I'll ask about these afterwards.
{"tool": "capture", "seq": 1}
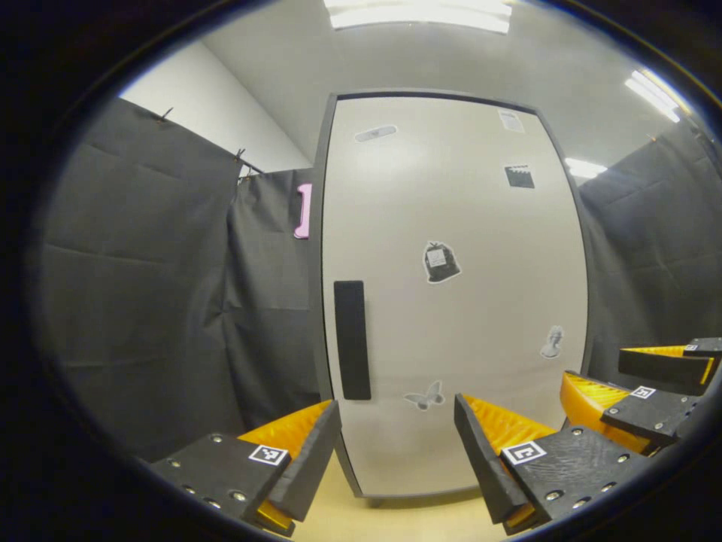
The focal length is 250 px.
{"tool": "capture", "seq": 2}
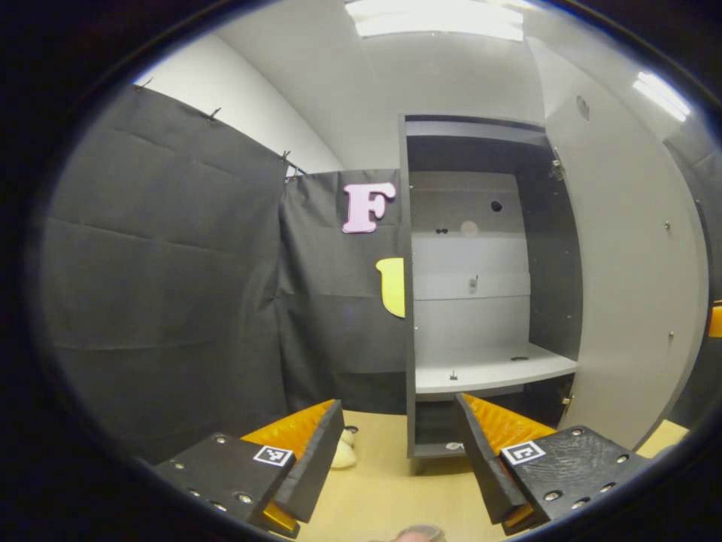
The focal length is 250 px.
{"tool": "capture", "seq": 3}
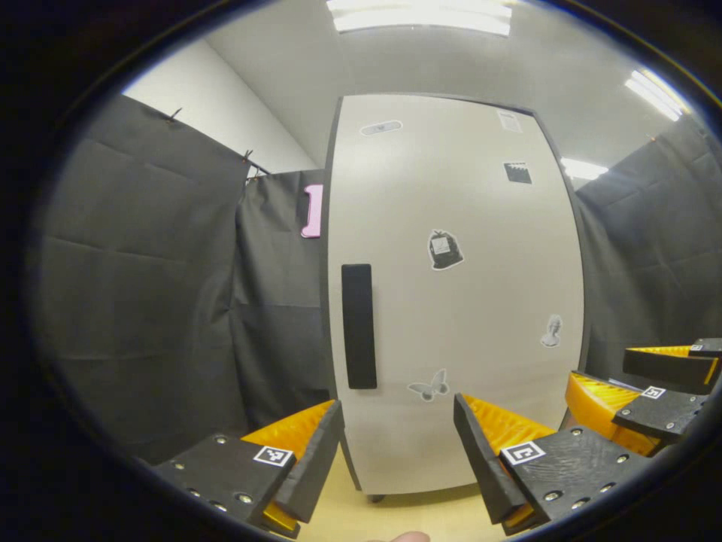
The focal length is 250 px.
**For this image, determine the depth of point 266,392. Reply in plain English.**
I'd estimate 89.4 centimeters.

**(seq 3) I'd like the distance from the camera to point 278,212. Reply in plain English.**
About 111.3 centimeters from the camera.

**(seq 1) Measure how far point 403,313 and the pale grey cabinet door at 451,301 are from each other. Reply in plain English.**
Around 6.3 centimeters.

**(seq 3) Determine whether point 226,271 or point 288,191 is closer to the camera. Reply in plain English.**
Point 226,271, I think.

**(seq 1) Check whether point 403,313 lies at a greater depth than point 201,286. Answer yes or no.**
no

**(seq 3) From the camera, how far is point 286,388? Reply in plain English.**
Depth: 89.7 centimeters.

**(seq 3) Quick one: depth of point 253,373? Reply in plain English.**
It's 91.1 centimeters away.

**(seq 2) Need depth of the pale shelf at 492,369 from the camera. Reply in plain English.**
Its depth is about 42.2 centimeters.

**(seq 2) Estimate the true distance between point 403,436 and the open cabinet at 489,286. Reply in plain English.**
It's about 63.6 centimeters.

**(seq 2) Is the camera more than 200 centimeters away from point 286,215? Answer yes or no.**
no

